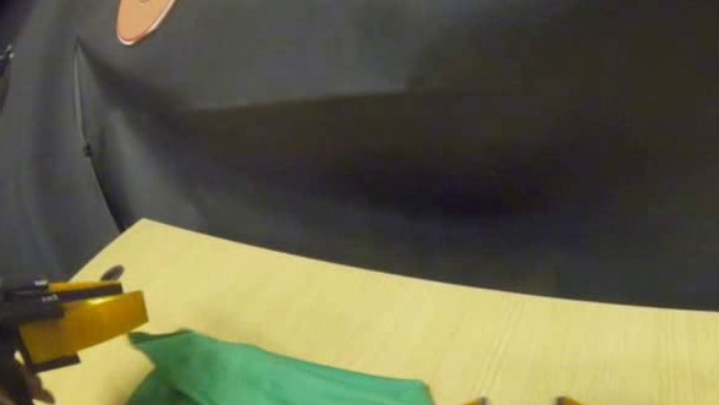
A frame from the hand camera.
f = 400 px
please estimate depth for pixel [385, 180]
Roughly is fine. I'd say 35cm.
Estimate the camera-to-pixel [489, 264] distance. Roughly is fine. It's 34cm away.
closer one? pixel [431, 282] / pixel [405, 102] Should be pixel [405, 102].
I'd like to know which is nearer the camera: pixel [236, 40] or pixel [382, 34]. It looks like pixel [382, 34] is nearer.
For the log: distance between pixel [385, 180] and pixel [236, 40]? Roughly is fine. It comes to 24cm.
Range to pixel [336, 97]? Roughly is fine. I'd estimate 33cm.
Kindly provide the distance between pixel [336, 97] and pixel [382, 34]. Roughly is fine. That's roughly 8cm.
